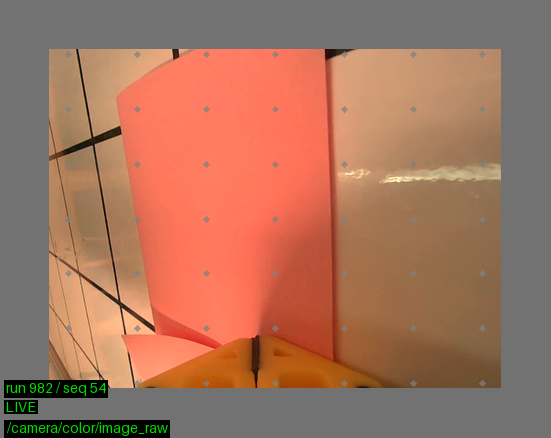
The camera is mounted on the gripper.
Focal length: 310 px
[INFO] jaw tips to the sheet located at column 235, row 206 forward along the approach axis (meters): 0.018
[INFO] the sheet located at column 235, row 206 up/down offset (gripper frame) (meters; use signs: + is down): -0.041
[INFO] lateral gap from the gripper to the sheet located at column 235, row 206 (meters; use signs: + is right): -0.006
